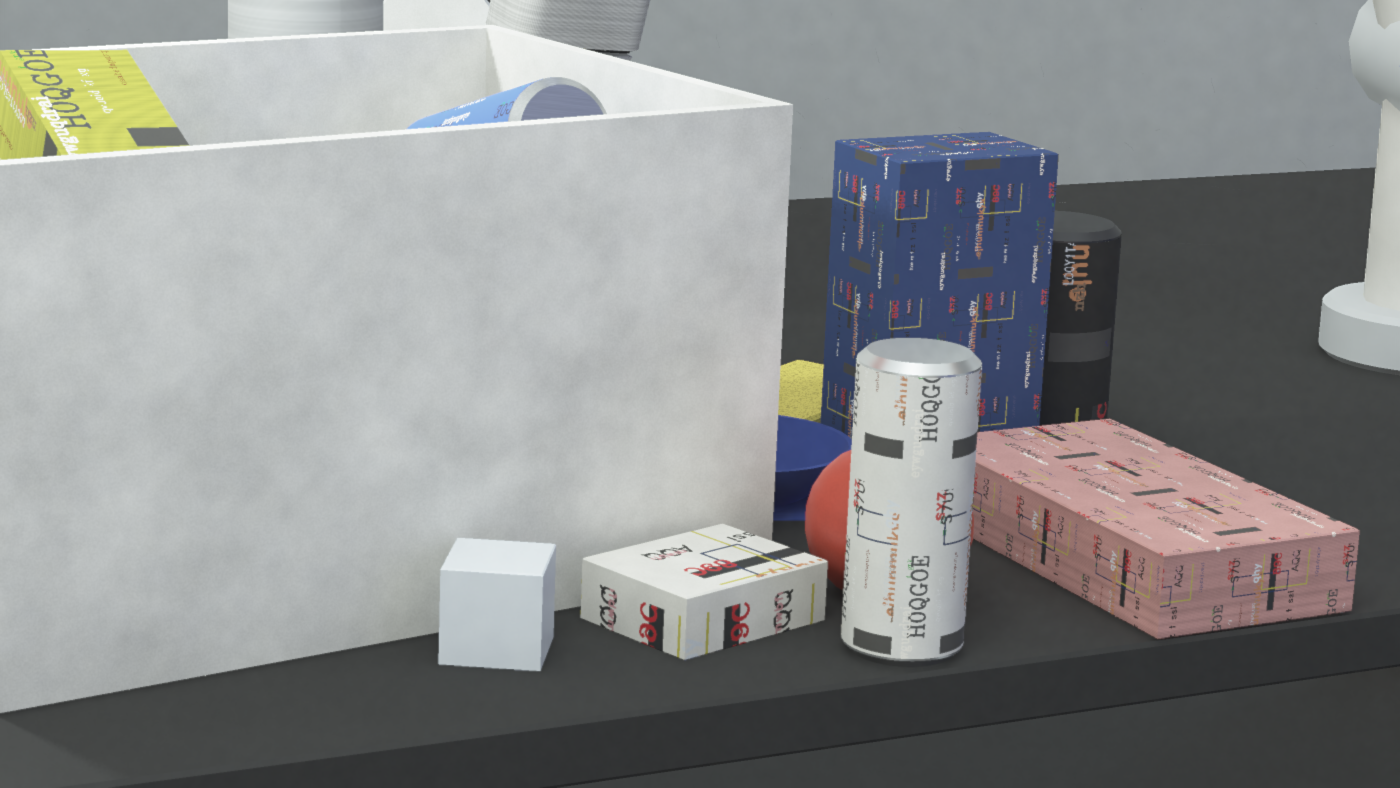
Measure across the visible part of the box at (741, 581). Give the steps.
Real span ≈ 10.9 cm
Edges: (586, 620), (826, 561)
Apparent span = √((826 − 586)² + (620 − 561)²) = 247 px
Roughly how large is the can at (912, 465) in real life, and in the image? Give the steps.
Real span ≈ 14.0 cm
Edges: (901, 666), (920, 338)
Apparent span = √((920 − 901)² + (666 − 338)²) = 329 px
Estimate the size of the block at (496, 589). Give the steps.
Real span ≈ 5.7 cm
Edges: (492, 668), (500, 540)
Apparent span = √((500 − 492)² + (668 − 540)²) = 128 px
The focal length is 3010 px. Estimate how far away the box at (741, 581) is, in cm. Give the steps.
Depth = focal length × real span ÷ apparent span = 3010 × 10.9 ÷ 247 = 132.8 cm
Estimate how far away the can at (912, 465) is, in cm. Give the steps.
Depth = focal length × real span ÷ apparent span = 3010 × 14.0 ÷ 329 = 128.1 cm
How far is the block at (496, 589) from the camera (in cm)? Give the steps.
Depth = focal length × real span ÷ apparent span = 3010 × 5.7 ÷ 128 = 134.0 cm
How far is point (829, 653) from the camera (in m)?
1.30
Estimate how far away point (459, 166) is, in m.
1.25
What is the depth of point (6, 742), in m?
1.16
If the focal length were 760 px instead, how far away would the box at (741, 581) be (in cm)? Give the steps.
Depth = focal length × real span ÷ apparent span = 760 × 10.9 ÷ 247 = 33.5 cm
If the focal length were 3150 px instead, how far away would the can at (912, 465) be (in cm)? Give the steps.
Depth = focal length × real span ÷ apparent span = 3150 × 14.0 ÷ 329 = 134.0 cm
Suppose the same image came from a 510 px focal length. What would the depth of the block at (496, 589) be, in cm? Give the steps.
Depth = focal length × real span ÷ apparent span = 510 × 5.7 ÷ 128 = 22.7 cm
